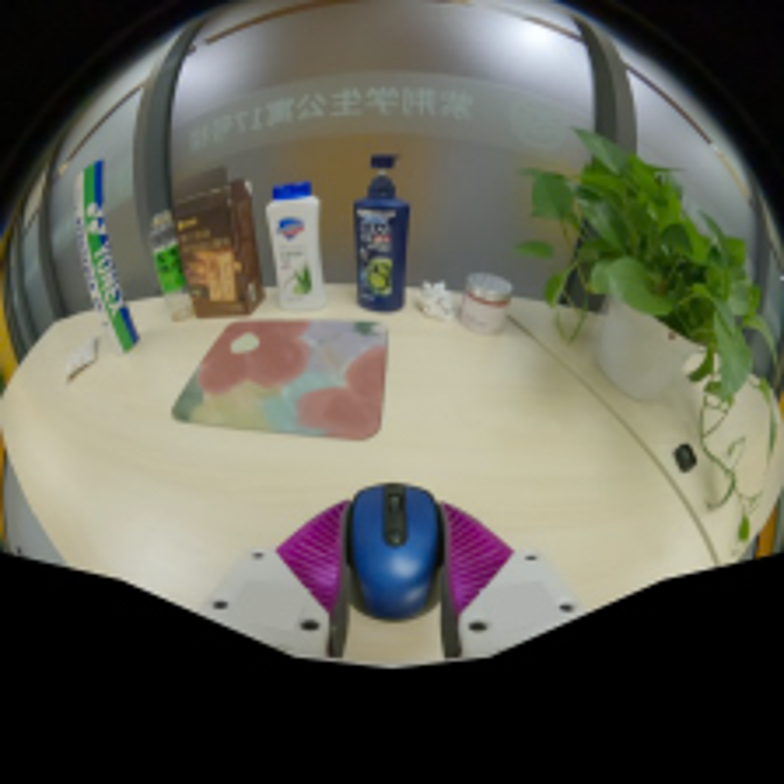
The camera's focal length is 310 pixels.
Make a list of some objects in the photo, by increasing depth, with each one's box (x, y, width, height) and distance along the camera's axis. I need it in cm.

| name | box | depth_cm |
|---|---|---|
| small white object | [200, 553, 129, 105] | 6.7 |
| small white object | [458, 553, 123, 105] | 6.7 |
| green clear bottle | [150, 210, 42, 112] | 34.1 |
| floral mouse pad | [172, 322, 216, 119] | 34.4 |
| brown box | [175, 178, 87, 140] | 34.9 |
| white bottle | [266, 182, 60, 130] | 35.1 |
| dark blue pump bottle | [354, 154, 56, 158] | 35.4 |
| white jar | [458, 273, 53, 63] | 39.3 |
| small white object | [231, 332, 28, 22] | 39.8 |
| crumpled white tissue | [416, 280, 39, 42] | 44.5 |

